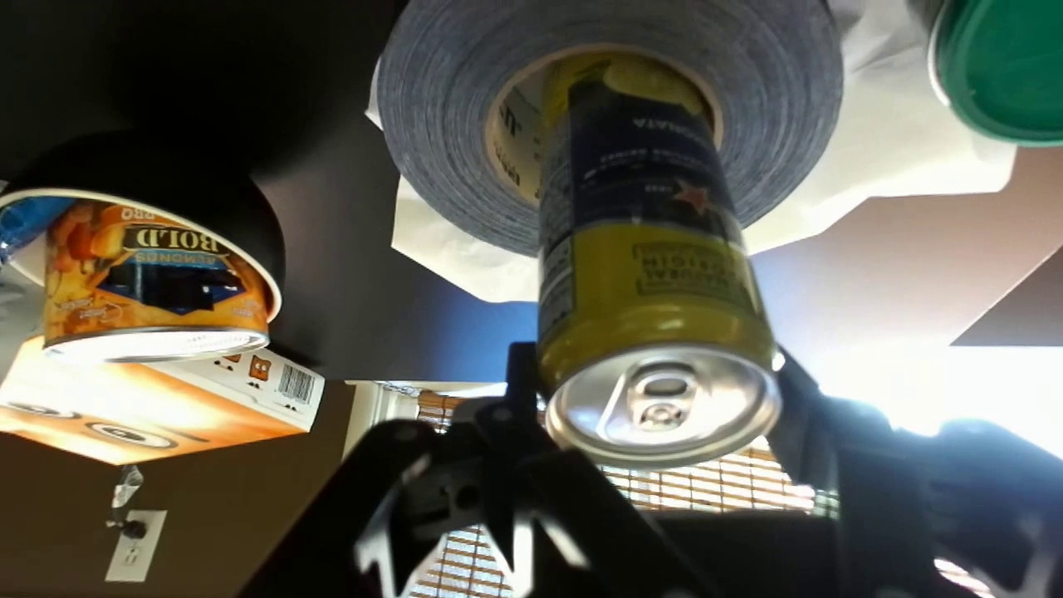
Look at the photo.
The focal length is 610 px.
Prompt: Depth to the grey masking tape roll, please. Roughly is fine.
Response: ~18 centimetres.

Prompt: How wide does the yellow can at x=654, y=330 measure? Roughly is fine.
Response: ~5 centimetres.

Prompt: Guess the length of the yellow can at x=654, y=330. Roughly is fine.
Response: ~12 centimetres.

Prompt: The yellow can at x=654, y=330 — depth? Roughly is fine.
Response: ~13 centimetres.

